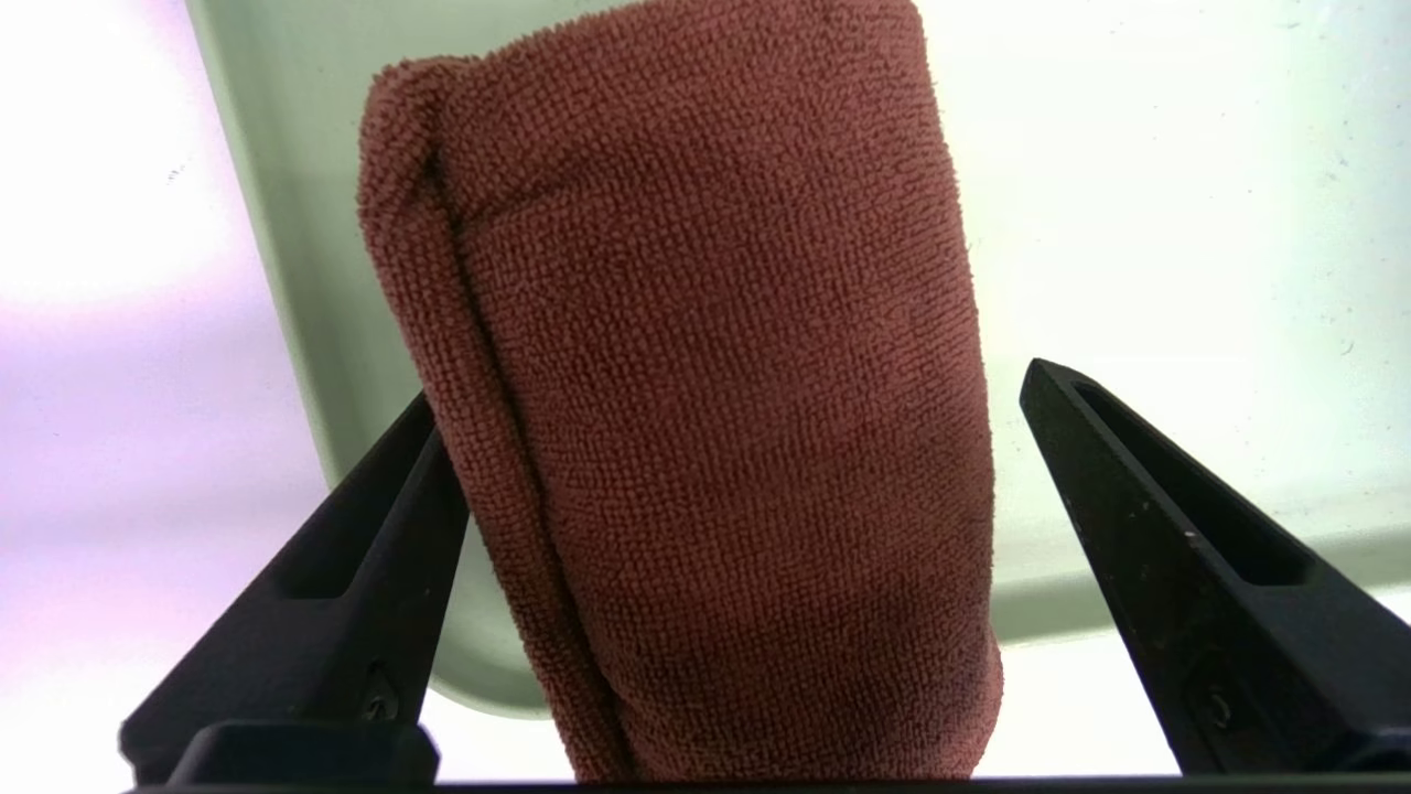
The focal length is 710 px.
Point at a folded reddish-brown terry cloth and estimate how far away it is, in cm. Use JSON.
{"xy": [706, 419], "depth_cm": 8.2}
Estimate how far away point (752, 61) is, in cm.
7.7
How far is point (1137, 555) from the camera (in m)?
0.09
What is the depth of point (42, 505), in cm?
14.8
